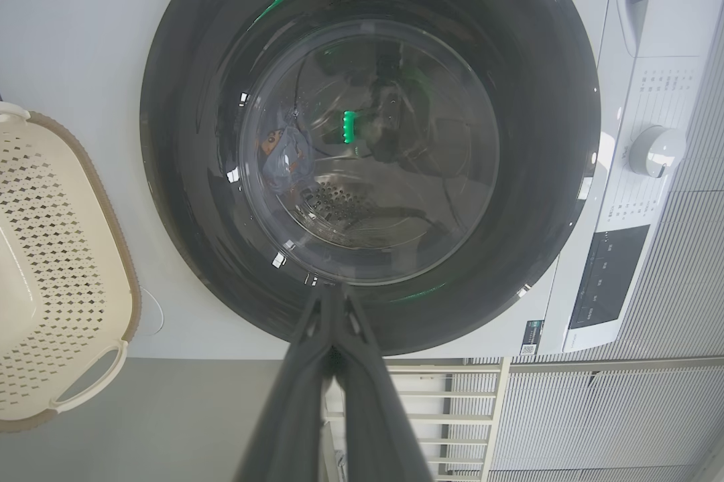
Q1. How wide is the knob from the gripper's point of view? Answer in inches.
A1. 2.2

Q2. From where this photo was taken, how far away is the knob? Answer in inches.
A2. 14.6

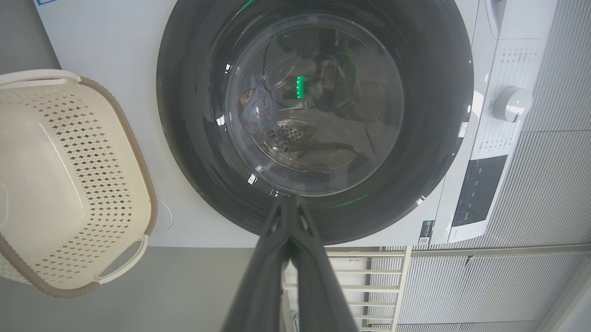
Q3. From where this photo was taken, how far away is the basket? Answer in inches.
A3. 17.1

